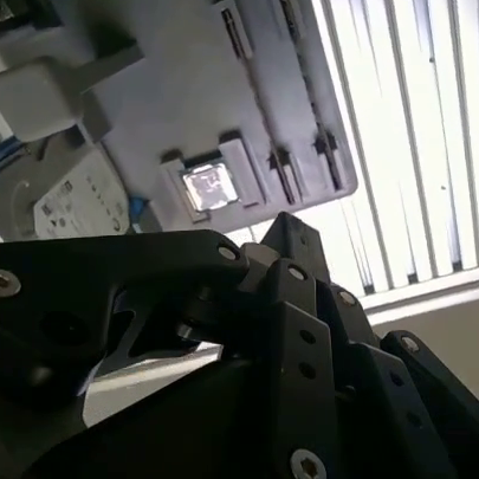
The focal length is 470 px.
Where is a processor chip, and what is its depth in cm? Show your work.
Position in the image: (208, 182)
Edges: (201, 164), (218, 209)
Size in pixels = sqrt((218 - 201)**2 + (209 - 164)**2) = 48 px
Physical size ~ 3.6 cm
Distance = focal length * physical size / size in pixels = 470 * 3.6 / 48 = 35.2 cm
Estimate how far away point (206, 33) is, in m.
0.305
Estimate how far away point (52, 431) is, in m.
0.066
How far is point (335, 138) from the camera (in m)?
0.339
